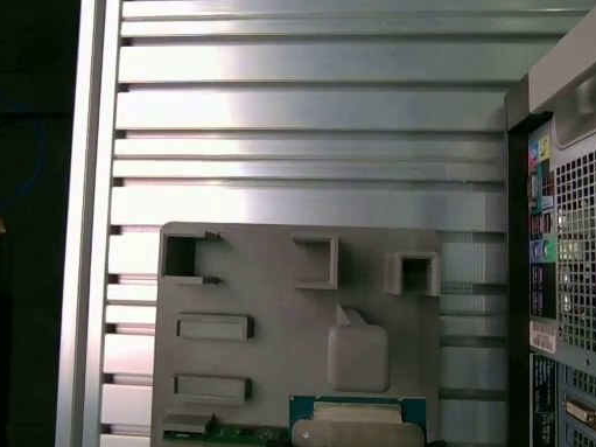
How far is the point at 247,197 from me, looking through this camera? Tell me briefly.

About 365 millimetres.

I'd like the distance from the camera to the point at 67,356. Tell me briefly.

Approximately 364 millimetres.

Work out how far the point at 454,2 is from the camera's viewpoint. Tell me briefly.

Maybe 367 millimetres.

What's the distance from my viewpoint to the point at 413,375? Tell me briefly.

Approximately 340 millimetres.

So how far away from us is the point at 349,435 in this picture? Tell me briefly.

Depth: 131 millimetres.

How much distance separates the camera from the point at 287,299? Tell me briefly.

Somewhere near 350 millimetres.

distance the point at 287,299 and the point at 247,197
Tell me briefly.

Looks like 85 millimetres.

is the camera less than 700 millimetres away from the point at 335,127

yes

